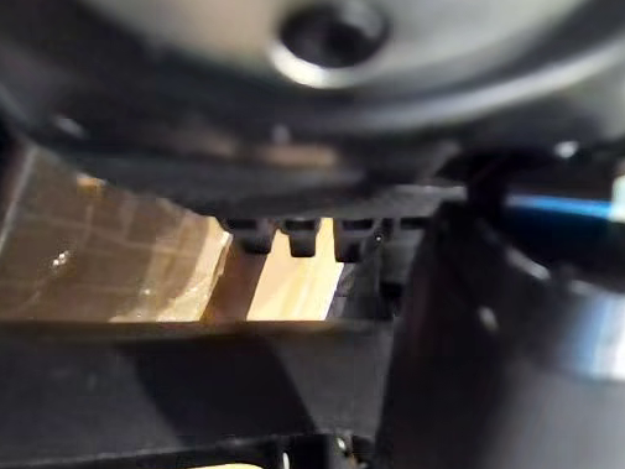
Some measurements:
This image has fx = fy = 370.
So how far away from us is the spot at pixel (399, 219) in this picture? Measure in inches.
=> From the lens, the spot at pixel (399, 219) is about 3.9 inches away.
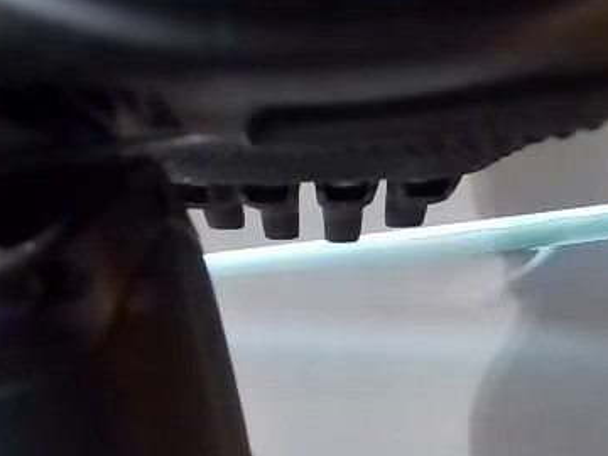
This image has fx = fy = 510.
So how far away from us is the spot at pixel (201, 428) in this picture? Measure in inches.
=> From the lens, the spot at pixel (201, 428) is about 2.3 inches away.
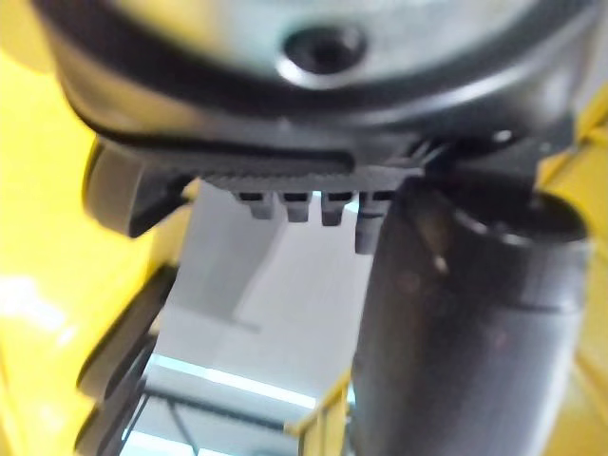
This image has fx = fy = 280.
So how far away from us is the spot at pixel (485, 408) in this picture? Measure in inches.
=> From the lens, the spot at pixel (485, 408) is about 1.9 inches away.
